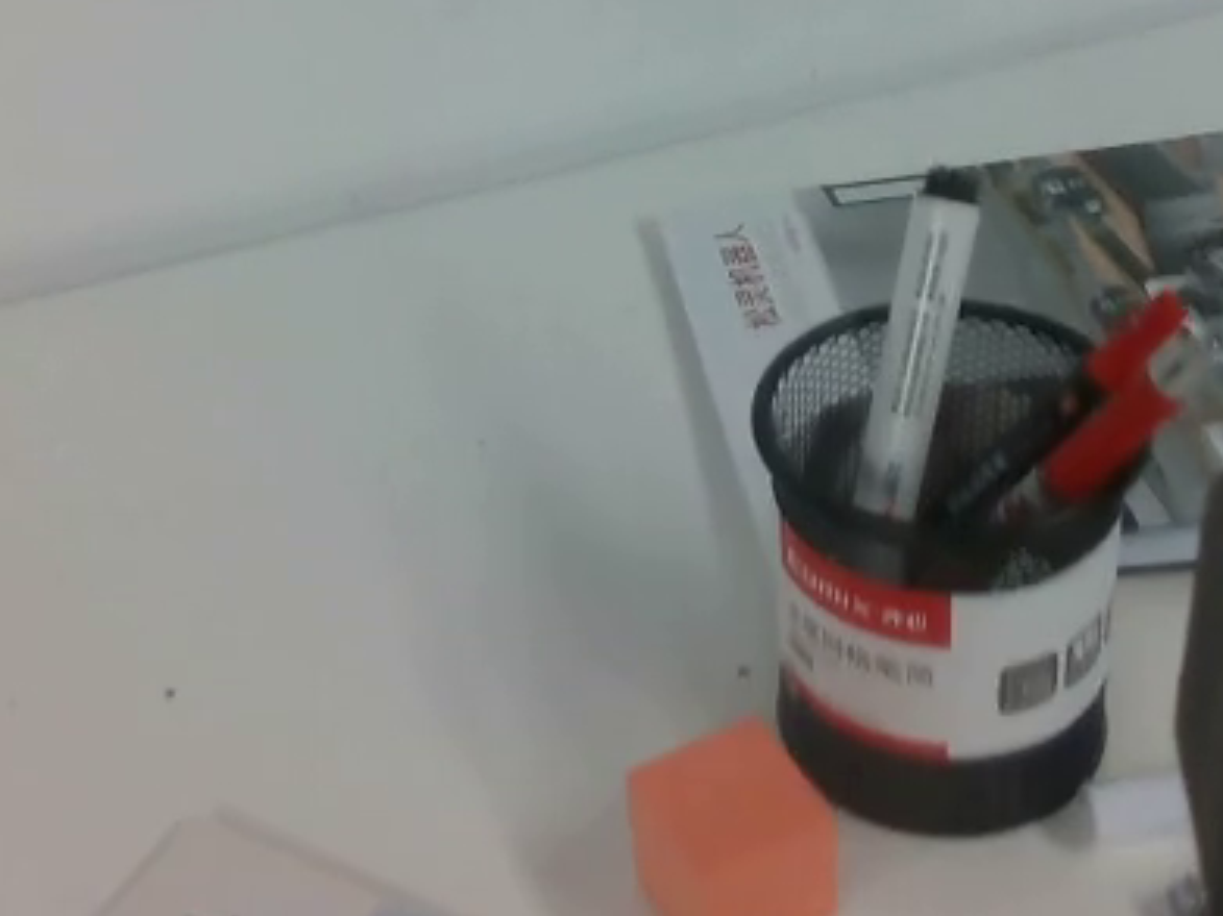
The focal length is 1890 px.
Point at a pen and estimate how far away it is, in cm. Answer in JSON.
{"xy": [939, 232], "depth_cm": 43.1}
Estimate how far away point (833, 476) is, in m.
0.441
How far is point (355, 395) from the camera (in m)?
0.651
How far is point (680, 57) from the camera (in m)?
0.753
